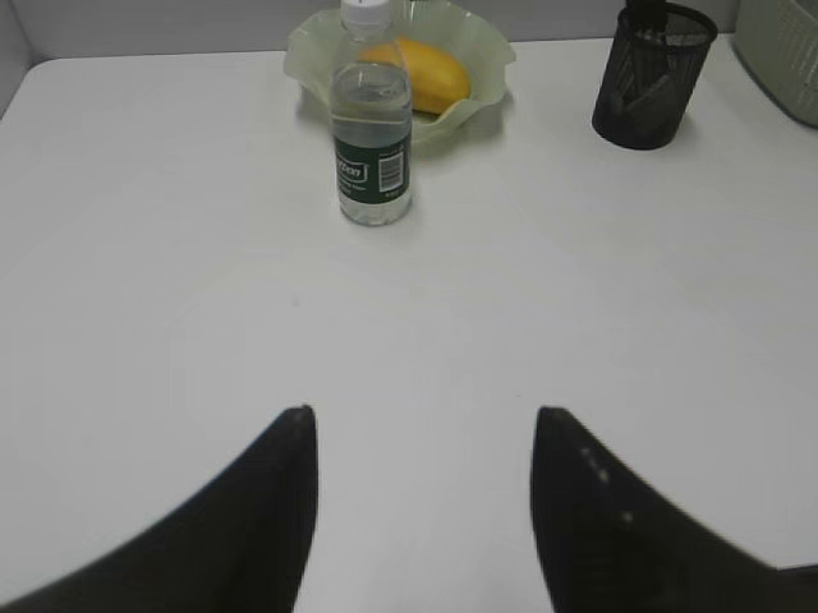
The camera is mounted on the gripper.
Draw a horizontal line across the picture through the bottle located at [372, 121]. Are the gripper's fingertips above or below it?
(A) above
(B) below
B
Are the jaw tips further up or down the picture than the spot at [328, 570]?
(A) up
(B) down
A
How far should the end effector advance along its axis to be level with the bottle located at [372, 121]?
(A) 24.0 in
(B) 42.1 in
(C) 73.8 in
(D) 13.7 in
D
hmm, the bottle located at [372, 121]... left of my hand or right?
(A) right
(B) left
B
